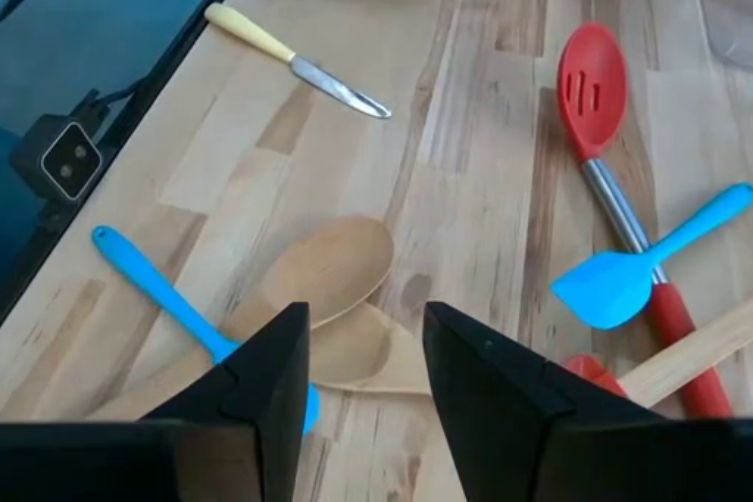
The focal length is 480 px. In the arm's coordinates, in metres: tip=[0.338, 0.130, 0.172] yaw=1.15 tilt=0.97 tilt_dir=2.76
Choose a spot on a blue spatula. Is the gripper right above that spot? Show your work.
Blue spatula: pixel (166, 303)
Going straight down, the gripper lands at: (369, 461)
Error right in the picture ≈ -0.121 m
Error up in the picture ≈ 0.087 m
Picture right, in the arm's axes = (cos(yaw), sin(yaw)) = (cos(1.15), sin(1.15)) = (0.408, 0.913)
Picture up, in the arm's axes = (-sin(yaw), cos(yaw)) = (-0.913, 0.408)
Move = error right * picture right + error up * picture up = -0.121 * (0.408, 0.913) + 0.087 * (-0.913, 0.408) = (-0.129, -0.075) m
New position = tip + move = (0.338, 0.130) + (-0.129, -0.075) = (0.209, 0.055) m
Distance to move = sqrt((-0.129)^2 + (-0.075)^2) = 0.149 m
Lined up (within 0.02 m)? 0.149 >= 0.02, so no
